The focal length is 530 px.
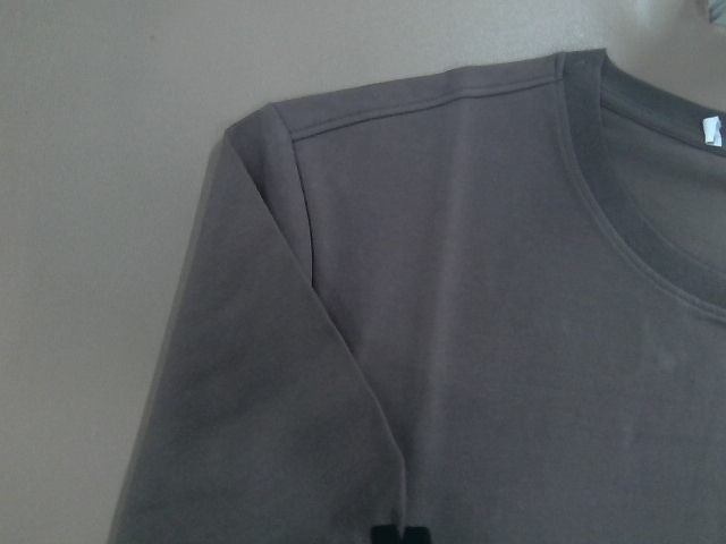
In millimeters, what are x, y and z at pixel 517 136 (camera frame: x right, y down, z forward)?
(69, -62, 236)

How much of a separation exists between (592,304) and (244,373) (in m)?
0.150

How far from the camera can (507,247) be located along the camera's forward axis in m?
0.227

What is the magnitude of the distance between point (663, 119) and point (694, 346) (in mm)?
108

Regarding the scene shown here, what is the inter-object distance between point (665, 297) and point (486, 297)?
86 mm

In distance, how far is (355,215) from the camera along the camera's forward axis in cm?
21.7

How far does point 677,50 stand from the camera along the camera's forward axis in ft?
0.852

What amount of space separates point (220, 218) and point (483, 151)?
0.116 meters

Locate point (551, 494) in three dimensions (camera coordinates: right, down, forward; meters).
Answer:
(0.076, 0.089, 0.212)

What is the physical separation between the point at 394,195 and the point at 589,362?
10.9 centimetres

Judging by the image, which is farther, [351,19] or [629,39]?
[629,39]

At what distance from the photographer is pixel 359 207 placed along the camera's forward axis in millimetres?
218

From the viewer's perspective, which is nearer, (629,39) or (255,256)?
(255,256)

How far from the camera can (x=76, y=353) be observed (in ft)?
0.623

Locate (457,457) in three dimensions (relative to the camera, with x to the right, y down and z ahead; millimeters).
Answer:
(37, 72, 207)

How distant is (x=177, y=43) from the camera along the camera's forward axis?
0.706 ft

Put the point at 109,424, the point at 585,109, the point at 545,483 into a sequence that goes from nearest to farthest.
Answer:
the point at 109,424 → the point at 545,483 → the point at 585,109

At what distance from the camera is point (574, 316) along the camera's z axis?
0.227m

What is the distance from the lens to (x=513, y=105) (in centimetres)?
23.8

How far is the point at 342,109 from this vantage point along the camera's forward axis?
0.732ft

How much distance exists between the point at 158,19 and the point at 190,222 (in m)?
0.086

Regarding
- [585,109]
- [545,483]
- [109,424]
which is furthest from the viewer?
[585,109]
